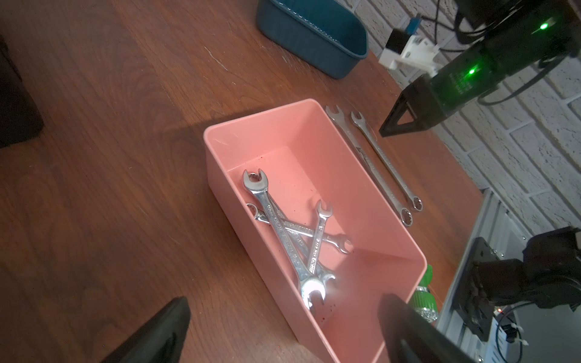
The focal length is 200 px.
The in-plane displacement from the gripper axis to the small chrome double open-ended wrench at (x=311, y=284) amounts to 2.9cm to the right and 12.2cm down.
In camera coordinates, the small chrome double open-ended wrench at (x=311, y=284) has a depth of 24.3cm.
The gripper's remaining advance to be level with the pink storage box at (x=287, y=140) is 24.1cm.
